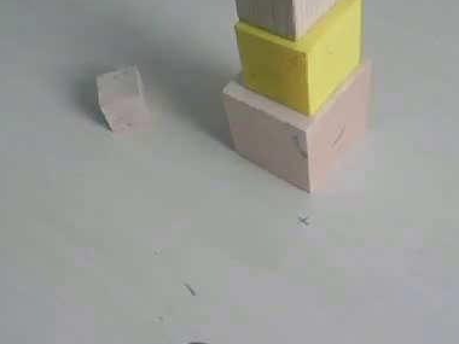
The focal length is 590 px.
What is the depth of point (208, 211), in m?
0.509
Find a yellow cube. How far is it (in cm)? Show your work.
Position in the image: (301, 71)
Edges: (241, 78), (360, 44)
Size in the image = √((360 − 241)² + (78 − 44)²) = 124 px
Real size ≈ 8.6 cm
Depth = focal length × real size / size in the image = 590 × 8.6 / 124 = 40.9 cm
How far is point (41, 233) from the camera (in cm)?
54.0
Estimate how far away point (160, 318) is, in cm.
46.8
